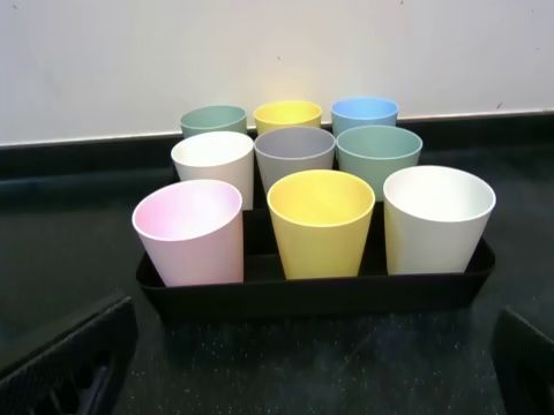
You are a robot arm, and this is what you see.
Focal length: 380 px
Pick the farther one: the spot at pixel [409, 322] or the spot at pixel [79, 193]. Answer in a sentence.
The more distant is the spot at pixel [79, 193].
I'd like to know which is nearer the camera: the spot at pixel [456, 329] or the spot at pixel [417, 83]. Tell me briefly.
The spot at pixel [456, 329], by the look of it.
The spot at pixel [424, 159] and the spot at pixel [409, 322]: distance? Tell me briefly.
approx 27.0cm
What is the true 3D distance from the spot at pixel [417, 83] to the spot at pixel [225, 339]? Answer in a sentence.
My estimate is 38.1cm.
